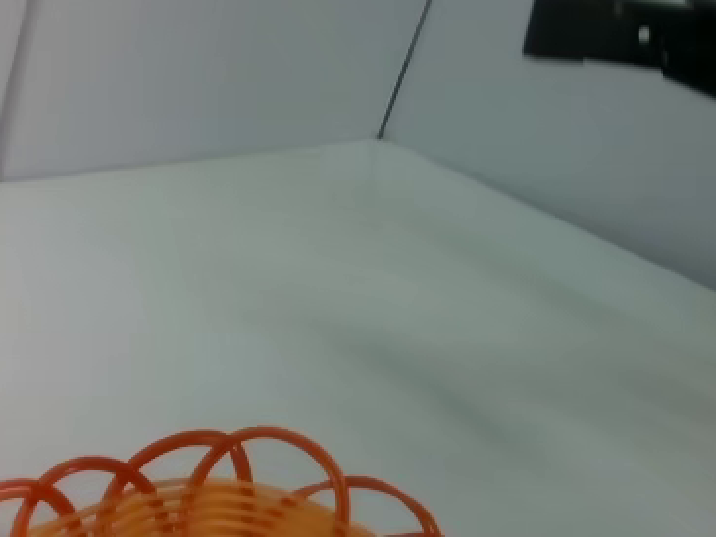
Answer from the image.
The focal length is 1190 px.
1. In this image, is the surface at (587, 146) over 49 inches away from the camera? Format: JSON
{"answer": false}
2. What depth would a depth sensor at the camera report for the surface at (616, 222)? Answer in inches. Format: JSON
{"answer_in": 33.8}
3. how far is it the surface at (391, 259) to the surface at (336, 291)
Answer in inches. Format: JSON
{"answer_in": 3.1}
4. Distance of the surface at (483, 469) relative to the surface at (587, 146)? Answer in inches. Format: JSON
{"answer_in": 17.7}
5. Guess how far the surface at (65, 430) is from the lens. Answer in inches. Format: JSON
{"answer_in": 15.1}
